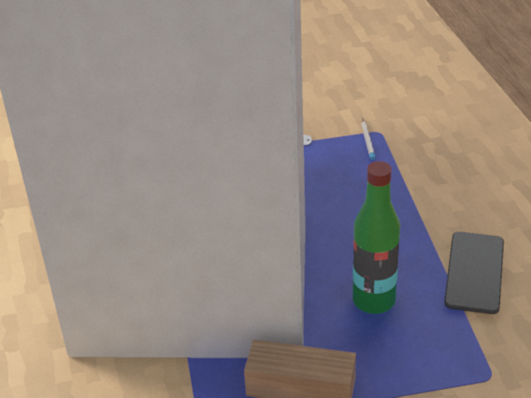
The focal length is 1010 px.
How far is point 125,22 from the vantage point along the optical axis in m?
1.009

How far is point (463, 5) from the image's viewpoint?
3453mm

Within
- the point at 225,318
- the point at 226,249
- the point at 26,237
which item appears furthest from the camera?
the point at 26,237

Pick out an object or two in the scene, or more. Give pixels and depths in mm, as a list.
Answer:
- block (298,371): 1245 mm
- pencil (367,140): 1668 mm

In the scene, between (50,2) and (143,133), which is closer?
(50,2)

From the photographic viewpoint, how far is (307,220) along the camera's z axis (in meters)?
1.535

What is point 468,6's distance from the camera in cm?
344.7

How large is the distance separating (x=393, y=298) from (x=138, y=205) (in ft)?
1.345

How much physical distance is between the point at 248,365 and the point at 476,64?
851 mm

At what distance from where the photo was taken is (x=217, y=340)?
1310 mm

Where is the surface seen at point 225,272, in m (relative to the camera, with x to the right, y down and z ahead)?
(-0.049, 0.090, 1.229)

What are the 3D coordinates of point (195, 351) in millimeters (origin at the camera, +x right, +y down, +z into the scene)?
(-92, 200, 1326)

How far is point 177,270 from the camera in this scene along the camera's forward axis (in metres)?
1.231

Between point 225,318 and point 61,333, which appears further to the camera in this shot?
point 61,333

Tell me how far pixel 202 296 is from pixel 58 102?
1.060ft

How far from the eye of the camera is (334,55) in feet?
6.200

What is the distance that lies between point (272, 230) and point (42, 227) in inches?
10.74

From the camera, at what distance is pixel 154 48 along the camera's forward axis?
1.027m
